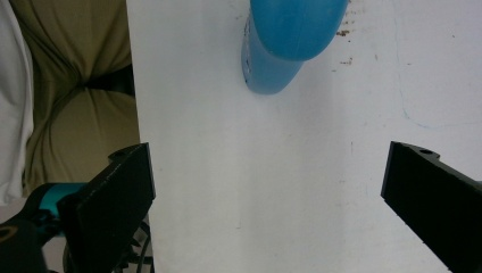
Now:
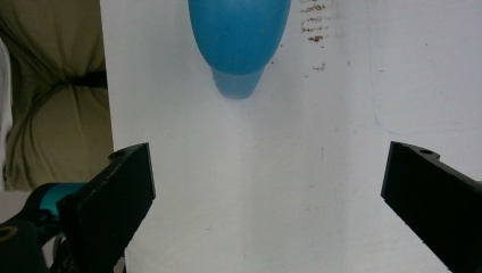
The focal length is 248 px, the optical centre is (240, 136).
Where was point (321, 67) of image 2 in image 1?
[348, 61]
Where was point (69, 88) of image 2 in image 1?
[86, 91]
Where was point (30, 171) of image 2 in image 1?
[49, 176]
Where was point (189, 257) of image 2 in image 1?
[220, 259]
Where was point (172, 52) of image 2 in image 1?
[199, 50]
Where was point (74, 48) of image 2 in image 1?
[91, 52]
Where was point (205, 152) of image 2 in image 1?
[234, 150]
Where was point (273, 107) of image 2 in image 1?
[302, 102]
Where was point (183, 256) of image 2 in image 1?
[214, 258]
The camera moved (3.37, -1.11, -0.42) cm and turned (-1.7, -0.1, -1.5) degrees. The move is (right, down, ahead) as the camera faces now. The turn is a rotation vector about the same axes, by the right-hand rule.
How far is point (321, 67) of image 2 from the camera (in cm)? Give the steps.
Same point in image 1: (348, 61)
Lens distortion: small
Without the rotation = (348, 61) rotated by (1.7, 0.1, 1.5) degrees = (352, 56)
Disparity in x = 352 − 321 = 31 px
Pixels from centre = 352 − 240 = 112 px
Depth = (focal length × move right − pixels from centre × move ahead) ÷ disparity = (248 × 3.37 − 112 × (-0.42)) ÷ 31 = (835.76 − (-47.04)) ÷ 31 = 882.8 ÷ 31 = 28.5 cm
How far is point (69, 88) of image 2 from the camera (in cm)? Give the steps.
Same point in image 1: (86, 91)
Lens distortion: small
Without the rotation = (86, 91) rotated by (1.7, 0.1, 1.5) degrees = (87, 79)
Disparity in x = 87 − 69 = 18 px
Pixels from centre = 87 − 240 = -153 px
Depth = (focal length × move right − pixels from centre × move ahead) ÷ disparity = (248 × 3.37 − (-153) × (-0.42)) ÷ 18 = (835.76 − 64.26) ÷ 18 = 771.5 ÷ 18 = 42.9 cm
